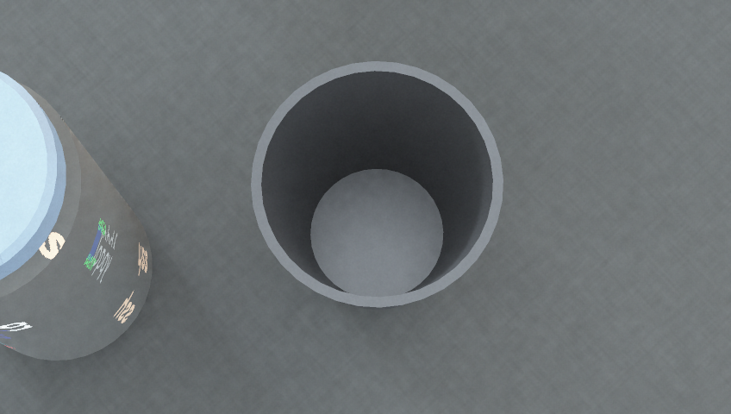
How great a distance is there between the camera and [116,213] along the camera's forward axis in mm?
442

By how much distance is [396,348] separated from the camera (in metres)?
0.510

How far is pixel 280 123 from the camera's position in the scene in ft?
1.451

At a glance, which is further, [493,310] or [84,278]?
[493,310]

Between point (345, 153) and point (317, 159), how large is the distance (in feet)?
0.046

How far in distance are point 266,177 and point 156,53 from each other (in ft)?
0.355

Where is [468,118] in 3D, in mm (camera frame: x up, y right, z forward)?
(26, 30, 443)

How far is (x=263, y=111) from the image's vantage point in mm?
527

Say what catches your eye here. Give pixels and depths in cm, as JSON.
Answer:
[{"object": "cup", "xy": [377, 184], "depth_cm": 51.8}]

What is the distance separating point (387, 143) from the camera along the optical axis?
0.497 meters

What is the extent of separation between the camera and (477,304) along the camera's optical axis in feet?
1.683

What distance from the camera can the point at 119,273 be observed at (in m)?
0.456

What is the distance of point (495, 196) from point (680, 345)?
0.367ft

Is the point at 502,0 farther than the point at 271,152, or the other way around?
the point at 502,0

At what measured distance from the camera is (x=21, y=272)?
38.0 cm

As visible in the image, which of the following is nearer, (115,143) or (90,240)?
(90,240)

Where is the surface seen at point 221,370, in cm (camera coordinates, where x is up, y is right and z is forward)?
(-5.5, -4.8, 50.9)

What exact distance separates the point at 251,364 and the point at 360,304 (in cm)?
9.1
